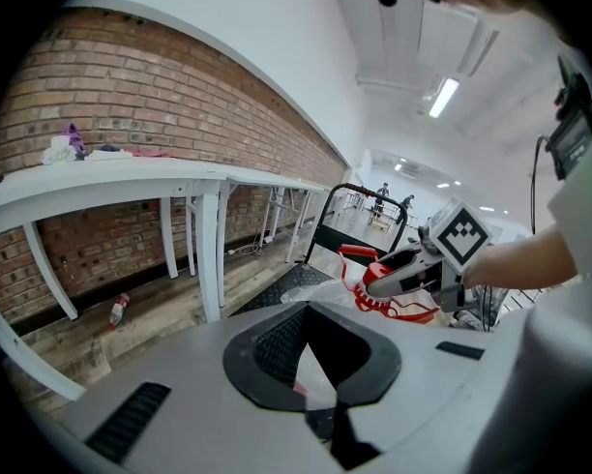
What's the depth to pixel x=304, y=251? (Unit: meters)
roughly 1.66 metres

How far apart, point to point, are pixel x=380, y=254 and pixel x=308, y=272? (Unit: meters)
roughly 0.51 metres

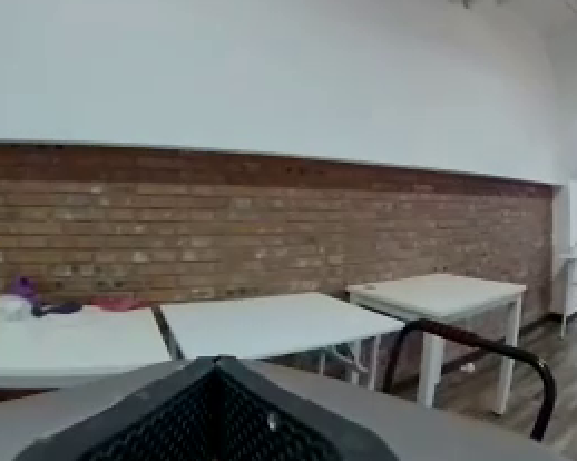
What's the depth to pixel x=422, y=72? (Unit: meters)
roughly 1.94 metres

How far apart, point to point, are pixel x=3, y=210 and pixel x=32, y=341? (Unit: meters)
roughly 0.62 metres

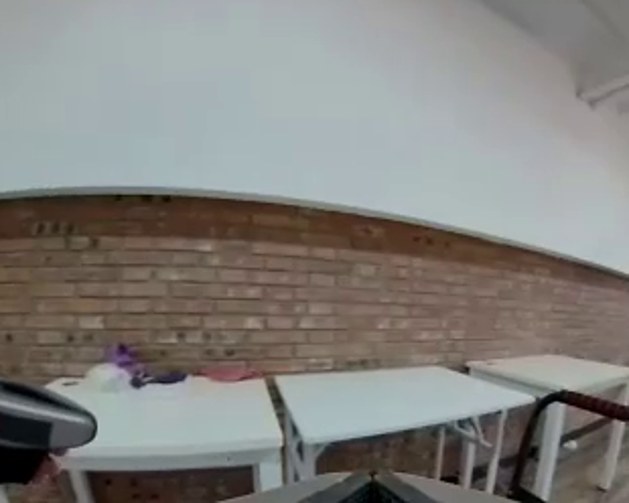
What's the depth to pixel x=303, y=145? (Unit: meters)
roughly 1.20 metres

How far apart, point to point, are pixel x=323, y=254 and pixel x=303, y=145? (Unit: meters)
roughly 0.44 metres

